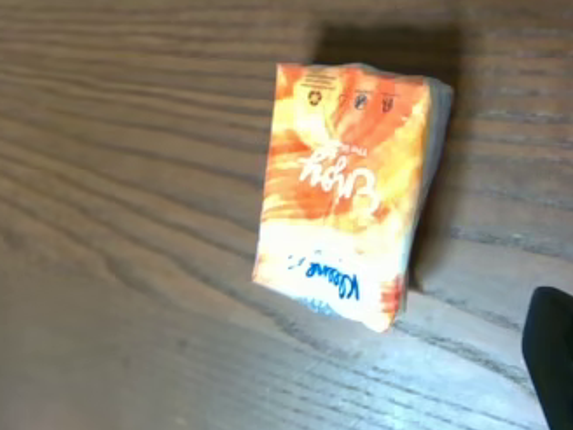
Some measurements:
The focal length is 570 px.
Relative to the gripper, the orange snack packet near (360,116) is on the right.
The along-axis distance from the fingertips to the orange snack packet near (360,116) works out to 8.1 centimeters.
